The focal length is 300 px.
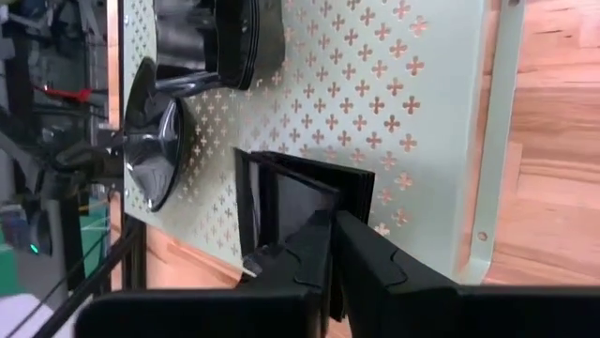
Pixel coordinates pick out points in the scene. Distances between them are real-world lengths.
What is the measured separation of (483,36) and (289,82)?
94 millimetres

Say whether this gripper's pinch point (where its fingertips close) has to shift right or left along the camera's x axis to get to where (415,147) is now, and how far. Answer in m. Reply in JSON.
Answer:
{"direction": "right", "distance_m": 0.035}

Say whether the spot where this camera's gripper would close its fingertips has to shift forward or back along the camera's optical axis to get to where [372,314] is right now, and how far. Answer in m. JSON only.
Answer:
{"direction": "back", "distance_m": 0.045}

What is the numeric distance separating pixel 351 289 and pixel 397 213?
0.199 feet

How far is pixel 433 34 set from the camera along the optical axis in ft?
0.392

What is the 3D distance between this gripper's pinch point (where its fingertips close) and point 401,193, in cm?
3.9

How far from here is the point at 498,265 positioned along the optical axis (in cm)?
22.7

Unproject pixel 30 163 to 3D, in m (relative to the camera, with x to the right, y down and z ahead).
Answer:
(-0.432, -0.009, 0.471)

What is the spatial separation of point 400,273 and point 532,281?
0.216m

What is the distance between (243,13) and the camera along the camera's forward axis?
13.8cm

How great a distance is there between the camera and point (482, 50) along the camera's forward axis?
11.3cm

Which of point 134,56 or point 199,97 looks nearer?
point 199,97

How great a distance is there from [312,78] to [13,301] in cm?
383.2

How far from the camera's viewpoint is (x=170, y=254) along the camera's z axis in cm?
54.5

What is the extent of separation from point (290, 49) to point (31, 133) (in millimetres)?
575

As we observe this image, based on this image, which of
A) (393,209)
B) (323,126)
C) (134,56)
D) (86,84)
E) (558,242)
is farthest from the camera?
(86,84)

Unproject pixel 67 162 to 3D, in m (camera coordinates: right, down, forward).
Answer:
(-0.386, -0.010, 0.488)

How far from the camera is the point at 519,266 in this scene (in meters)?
0.218

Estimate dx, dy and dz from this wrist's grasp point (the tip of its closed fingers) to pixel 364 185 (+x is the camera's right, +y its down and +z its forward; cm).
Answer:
(1.1, -1.2, 0.5)

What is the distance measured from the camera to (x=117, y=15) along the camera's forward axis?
0.602m

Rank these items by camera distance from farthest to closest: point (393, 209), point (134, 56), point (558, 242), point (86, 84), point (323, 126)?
point (86, 84), point (134, 56), point (558, 242), point (323, 126), point (393, 209)

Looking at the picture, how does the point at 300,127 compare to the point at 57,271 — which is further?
the point at 57,271

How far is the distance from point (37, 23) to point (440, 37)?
3412 mm

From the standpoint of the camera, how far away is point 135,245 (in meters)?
0.594

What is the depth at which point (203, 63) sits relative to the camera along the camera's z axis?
0.553ft

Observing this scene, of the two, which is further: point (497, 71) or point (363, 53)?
point (497, 71)

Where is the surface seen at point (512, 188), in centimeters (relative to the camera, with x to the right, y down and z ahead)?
(14.9, 1.4, 21.8)
